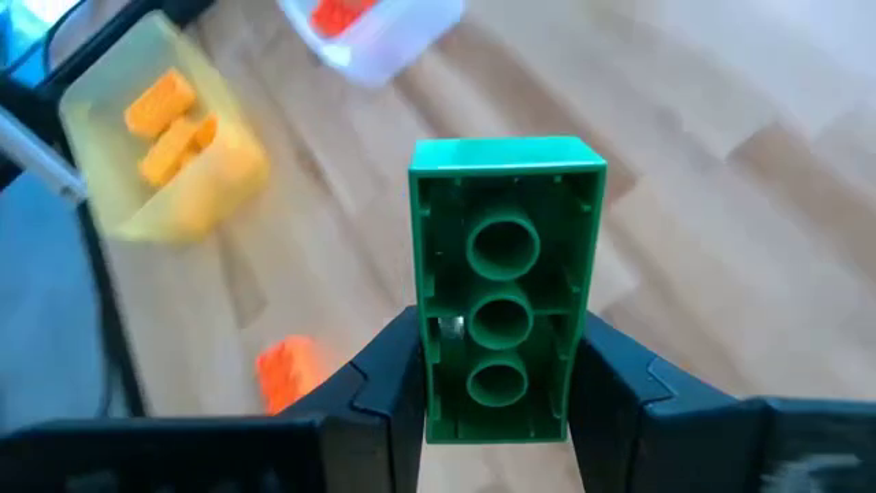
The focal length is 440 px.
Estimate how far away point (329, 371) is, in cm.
31.3
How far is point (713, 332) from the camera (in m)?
0.245
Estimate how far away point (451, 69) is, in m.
0.353
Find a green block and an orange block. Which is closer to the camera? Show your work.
Green block: at (507, 192), depth ≈ 7.9 cm
Orange block: at (290, 371), depth ≈ 29.9 cm
Comparison: 7.9 < 29.9
Closer: green block
